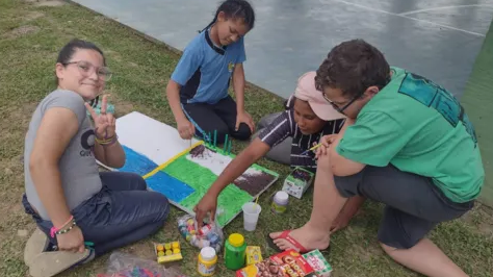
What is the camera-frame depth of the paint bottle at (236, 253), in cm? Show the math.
Edges: (236, 232), (234, 270)
True size across the line of sight ≈ 20.2 cm
Apparent size = sqrt((236 - 234)^2 + (270 - 232)^2) = 38 px
Focal length ≈ 430 px
Distance = focal length * true size / apparent size = 430 * 20.2 / 38 = 228.6 cm
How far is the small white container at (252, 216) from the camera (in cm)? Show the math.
Edges: (251, 201), (251, 231)
True size across the line of sight ≈ 17.8 cm
Apparent size = 231 - 201 = 30 px
Distance = focal length * true size / apparent size = 430 * 17.8 / 30 = 255.1 cm
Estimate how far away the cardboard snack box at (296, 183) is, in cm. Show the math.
Edges: (306, 169), (289, 195)
True size across the line of sight ≈ 20.9 cm
Apparent size = sqrt((306 - 289)^2 + (195 - 169)^2) = 31 px
Distance = focal length * true size / apparent size = 430 * 20.9 / 31 = 289.9 cm
